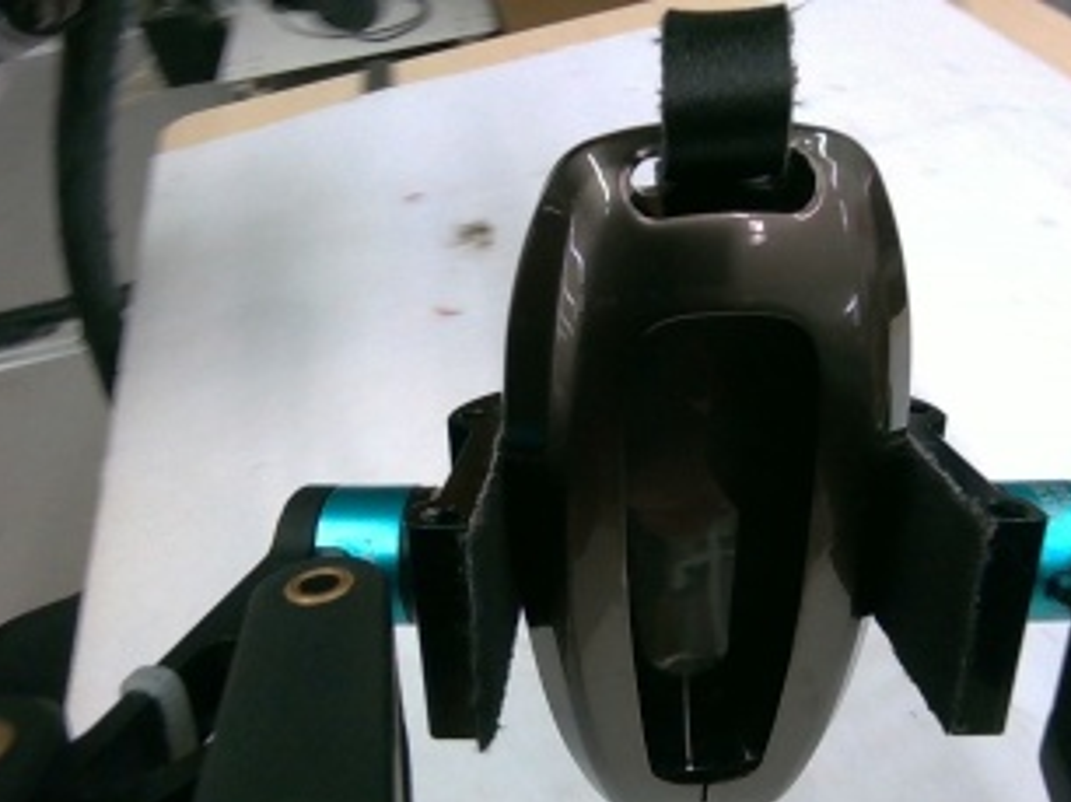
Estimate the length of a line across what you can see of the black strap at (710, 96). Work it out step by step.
Actual span ≈ 1.2 cm
Edges: (663, 96), (789, 96)
Apparent span = 789 − 663 = 126 px
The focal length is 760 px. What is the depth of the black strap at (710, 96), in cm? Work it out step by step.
Depth = focal length × actual span ÷ apparent span = 760 × 1.2 ÷ 126 = 7.2 cm
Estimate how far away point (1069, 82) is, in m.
0.416
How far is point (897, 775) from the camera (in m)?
0.201
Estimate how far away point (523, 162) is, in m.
0.415
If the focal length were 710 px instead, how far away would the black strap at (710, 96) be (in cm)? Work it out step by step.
Depth = focal length × actual span ÷ apparent span = 710 × 1.2 ÷ 126 = 6.8 cm
